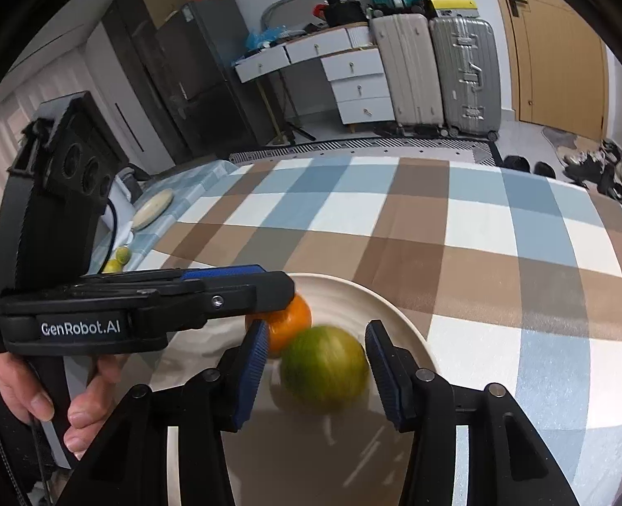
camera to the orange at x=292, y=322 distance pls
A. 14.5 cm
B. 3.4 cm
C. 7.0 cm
A
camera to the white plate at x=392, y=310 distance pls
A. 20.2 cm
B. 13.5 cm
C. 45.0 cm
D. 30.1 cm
B
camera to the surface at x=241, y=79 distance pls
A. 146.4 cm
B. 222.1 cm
A
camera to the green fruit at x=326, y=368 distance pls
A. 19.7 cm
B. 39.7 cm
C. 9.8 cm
C
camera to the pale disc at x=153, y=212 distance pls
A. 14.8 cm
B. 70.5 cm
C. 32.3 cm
B
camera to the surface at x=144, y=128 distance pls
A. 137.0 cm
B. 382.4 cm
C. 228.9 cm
C
